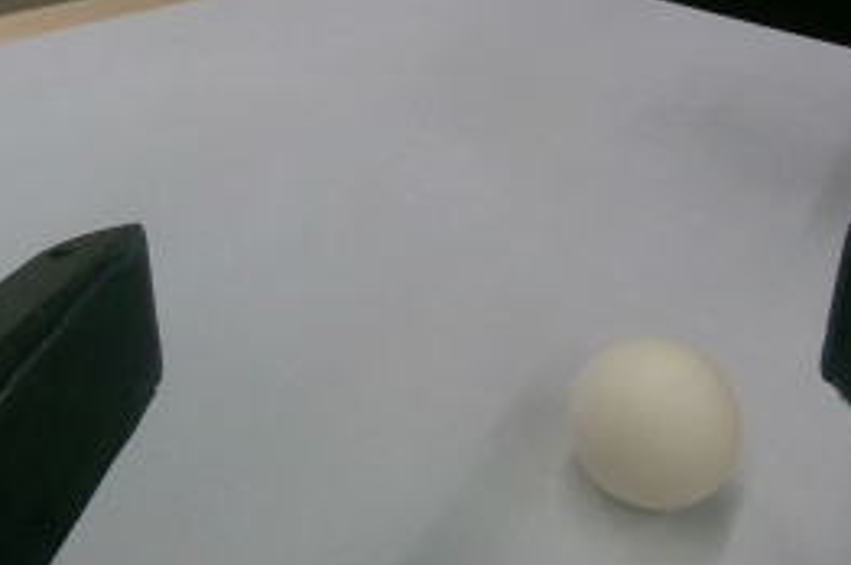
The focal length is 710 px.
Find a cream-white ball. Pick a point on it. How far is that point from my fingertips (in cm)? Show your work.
Where the fingertips would meet: at (479, 251), depth ≈ 11.4 cm
Cream-white ball: at (654, 407), depth ≈ 16.1 cm
Ahead = object depth - fingertip depth = 16.1 - 11.4 = 4.7 cm
Right of the fingertips ≈ 4.4 cm
Down from the fingertips ≈ 3.9 cm
Distance = √(ahead² + right² + down²) = √(4.7² + 4.4² + 3.9²) = 7.5 cm
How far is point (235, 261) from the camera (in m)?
0.243
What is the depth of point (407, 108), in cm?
34.9
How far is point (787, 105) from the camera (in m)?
0.382
